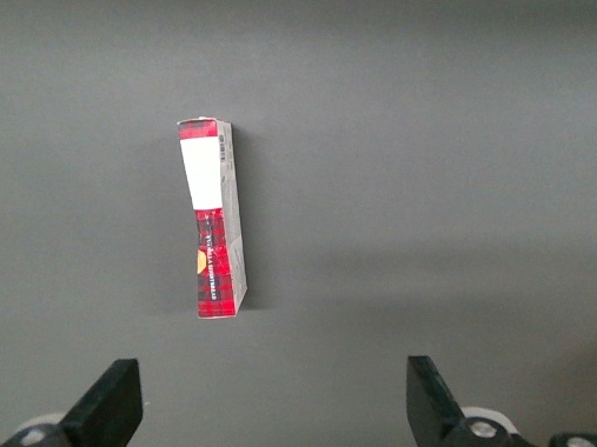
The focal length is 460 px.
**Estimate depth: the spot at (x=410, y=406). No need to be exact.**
Around 14 centimeters.

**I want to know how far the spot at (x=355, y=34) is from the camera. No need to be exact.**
Around 49 centimeters.

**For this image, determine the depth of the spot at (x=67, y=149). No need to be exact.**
Around 52 centimeters.

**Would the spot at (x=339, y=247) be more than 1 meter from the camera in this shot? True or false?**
False.

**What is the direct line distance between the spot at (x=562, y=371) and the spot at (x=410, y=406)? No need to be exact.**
Around 54 centimeters.

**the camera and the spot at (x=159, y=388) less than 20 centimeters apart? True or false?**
False.

